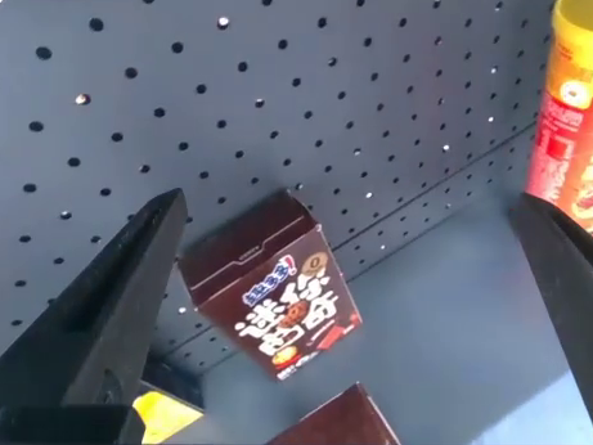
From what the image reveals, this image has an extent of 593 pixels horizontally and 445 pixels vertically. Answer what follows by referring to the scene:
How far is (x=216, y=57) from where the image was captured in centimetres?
21.9

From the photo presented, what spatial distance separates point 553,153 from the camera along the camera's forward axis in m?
0.272

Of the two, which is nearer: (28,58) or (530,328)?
(28,58)

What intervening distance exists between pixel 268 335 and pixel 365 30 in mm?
215

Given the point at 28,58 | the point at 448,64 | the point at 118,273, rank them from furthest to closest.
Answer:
the point at 448,64, the point at 28,58, the point at 118,273

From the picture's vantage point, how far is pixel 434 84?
0.972 feet

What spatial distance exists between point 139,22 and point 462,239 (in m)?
0.318

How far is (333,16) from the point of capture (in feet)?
0.764

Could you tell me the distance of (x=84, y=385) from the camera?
0.071 meters

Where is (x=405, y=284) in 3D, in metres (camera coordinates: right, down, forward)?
(0.100, 0.056, 0.379)

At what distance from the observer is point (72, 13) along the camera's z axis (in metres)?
0.181

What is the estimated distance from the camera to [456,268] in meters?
0.374

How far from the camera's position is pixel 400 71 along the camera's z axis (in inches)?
10.86

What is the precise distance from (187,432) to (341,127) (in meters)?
0.278

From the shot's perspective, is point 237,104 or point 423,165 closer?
point 237,104

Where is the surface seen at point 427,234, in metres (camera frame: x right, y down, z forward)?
(0.127, 0.011, 0.403)

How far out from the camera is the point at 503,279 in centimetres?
35.4

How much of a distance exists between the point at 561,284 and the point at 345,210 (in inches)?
9.80

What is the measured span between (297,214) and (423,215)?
0.531ft

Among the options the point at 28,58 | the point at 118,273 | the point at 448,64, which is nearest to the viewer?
the point at 118,273

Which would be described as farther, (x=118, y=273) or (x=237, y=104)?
(x=237, y=104)

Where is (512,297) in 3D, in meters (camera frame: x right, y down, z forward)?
(0.181, 0.063, 0.343)

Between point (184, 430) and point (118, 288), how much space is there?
31.8 centimetres
